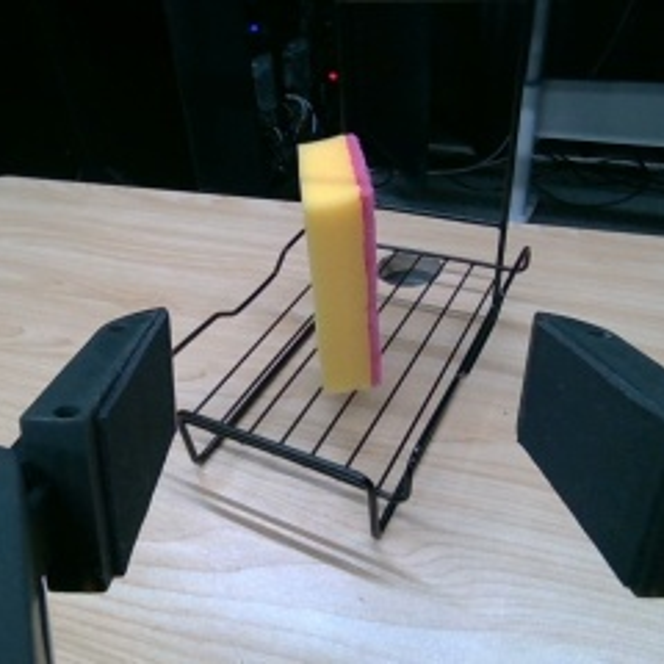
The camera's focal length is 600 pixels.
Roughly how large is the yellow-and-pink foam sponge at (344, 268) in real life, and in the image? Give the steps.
True size ≈ 12.3 cm
Edges: (330, 140), (359, 388)
Apparent size = √((359 − 330)² + (388 − 140)²) = 250 px
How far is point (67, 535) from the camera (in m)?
0.072
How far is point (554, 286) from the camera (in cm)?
41.4
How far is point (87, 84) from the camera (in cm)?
157.3
